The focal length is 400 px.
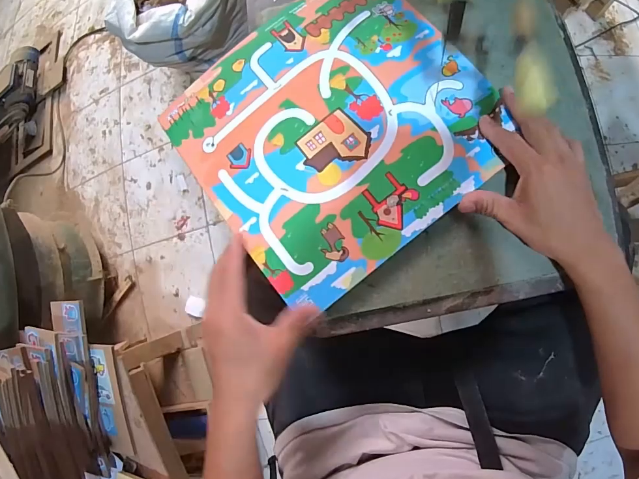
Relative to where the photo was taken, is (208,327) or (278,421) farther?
(278,421)

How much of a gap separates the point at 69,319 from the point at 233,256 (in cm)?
51.1

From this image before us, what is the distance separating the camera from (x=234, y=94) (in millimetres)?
424

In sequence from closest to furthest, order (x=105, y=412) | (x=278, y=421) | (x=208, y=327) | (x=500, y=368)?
(x=208, y=327) < (x=500, y=368) < (x=278, y=421) < (x=105, y=412)

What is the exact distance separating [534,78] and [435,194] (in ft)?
0.525

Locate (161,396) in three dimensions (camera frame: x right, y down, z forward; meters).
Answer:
(-0.459, 0.417, 1.005)

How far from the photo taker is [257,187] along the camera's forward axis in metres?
0.410

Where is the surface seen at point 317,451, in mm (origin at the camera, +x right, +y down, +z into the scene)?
(-11, 250, 433)

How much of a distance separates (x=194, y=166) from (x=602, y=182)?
1.432 ft

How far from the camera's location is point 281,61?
412mm

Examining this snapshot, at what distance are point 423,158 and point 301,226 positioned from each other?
0.445 feet

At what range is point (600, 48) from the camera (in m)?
0.932

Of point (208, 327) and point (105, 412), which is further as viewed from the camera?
point (105, 412)

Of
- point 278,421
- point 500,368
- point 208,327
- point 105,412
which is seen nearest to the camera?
point 208,327

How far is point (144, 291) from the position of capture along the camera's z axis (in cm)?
122.2

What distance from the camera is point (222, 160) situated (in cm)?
42.1

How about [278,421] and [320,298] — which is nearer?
[320,298]

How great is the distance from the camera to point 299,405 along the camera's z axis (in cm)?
48.6

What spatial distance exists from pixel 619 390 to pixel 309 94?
1.390 feet

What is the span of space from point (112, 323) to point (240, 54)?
110.6 centimetres

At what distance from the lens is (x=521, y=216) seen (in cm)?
32.7

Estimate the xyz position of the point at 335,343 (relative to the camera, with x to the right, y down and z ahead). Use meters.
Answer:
(0.019, 0.129, 0.489)

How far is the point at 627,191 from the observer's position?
62.5 centimetres
